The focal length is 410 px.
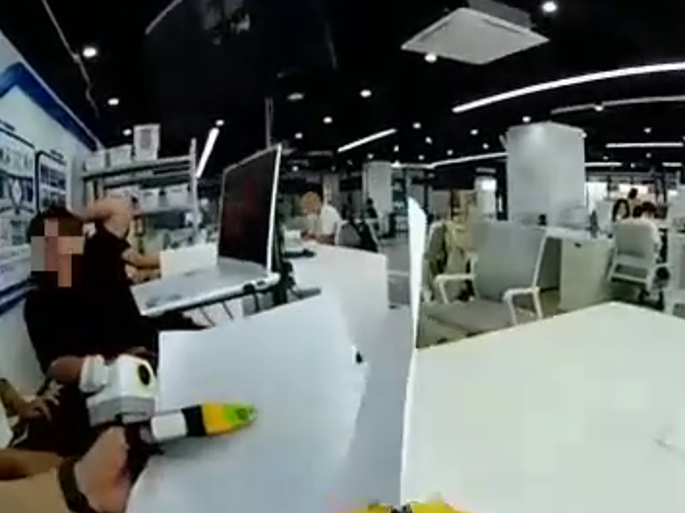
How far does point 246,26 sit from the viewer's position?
709mm

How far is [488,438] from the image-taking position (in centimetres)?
40.6

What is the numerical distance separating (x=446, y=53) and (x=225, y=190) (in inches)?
123.23

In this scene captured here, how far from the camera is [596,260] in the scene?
298.2 cm

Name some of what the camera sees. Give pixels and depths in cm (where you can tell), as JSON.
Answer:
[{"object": "sheet", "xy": [264, 473]}, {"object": "monitor", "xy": [250, 208], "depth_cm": 83.2}, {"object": "white table", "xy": [651, 492], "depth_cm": 25.2}]

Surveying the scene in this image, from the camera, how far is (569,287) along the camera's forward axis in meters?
3.188

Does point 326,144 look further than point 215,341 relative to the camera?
Yes

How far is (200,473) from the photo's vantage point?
0.315 metres

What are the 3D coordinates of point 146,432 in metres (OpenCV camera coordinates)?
(-0.187, 0.152, 0.318)

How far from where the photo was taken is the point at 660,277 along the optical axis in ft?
9.113

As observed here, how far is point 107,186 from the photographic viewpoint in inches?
179.08

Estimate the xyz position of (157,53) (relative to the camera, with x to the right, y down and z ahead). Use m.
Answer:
(-0.504, -0.556, 0.913)

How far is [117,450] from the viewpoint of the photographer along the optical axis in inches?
12.28

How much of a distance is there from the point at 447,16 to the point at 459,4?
0.453 feet

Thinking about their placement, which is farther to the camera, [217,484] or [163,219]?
[163,219]

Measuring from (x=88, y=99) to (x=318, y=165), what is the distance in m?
3.342

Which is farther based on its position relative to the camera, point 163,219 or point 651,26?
point 163,219

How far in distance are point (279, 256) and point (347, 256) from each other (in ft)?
4.568
